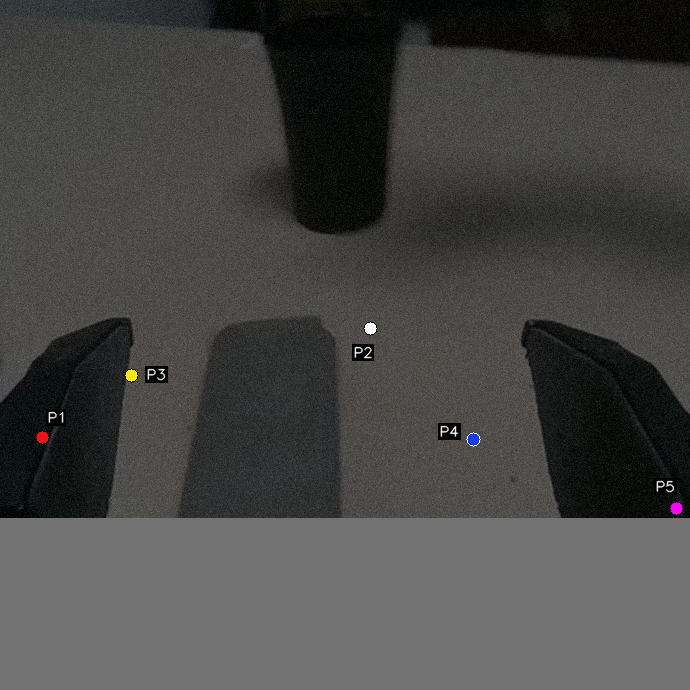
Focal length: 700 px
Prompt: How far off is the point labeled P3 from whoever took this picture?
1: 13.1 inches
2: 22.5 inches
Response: 1

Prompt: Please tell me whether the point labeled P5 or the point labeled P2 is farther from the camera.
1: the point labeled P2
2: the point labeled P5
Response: 1

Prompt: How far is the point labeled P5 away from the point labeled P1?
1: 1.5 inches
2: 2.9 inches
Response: 2

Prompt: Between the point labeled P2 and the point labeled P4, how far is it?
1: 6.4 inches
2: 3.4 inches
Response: 2

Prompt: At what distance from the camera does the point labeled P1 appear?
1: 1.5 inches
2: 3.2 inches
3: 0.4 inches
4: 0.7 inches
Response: 2

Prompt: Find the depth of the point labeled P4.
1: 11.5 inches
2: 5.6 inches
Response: 1

